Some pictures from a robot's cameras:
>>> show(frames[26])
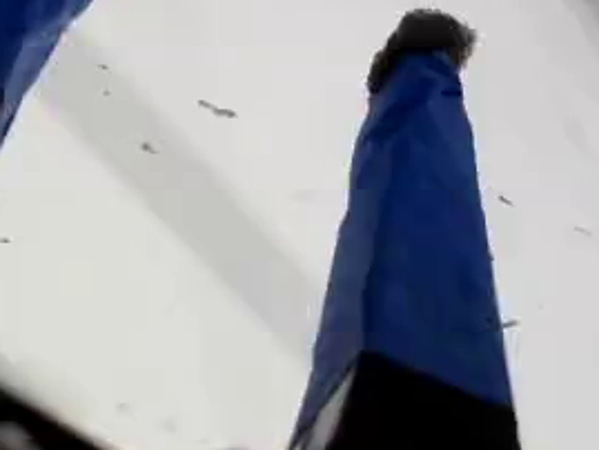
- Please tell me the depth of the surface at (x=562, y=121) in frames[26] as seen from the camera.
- 0.239 metres
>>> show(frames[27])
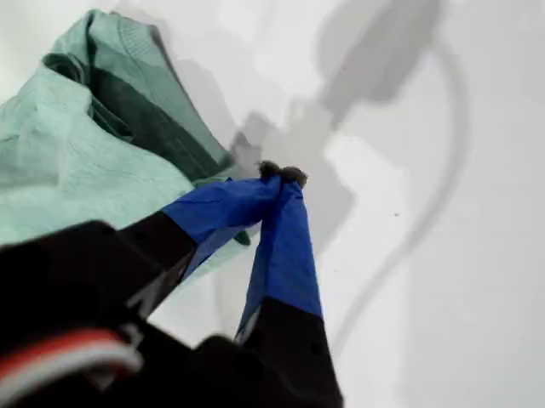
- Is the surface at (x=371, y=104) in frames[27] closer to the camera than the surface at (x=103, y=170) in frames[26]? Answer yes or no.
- yes
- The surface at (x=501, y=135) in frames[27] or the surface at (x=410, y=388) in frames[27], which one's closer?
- the surface at (x=501, y=135) in frames[27]
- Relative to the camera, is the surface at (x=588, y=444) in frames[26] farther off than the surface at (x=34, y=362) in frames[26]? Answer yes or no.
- no
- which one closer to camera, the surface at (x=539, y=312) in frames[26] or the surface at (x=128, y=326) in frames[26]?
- the surface at (x=539, y=312) in frames[26]
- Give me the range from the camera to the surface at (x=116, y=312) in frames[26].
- 0.349 metres
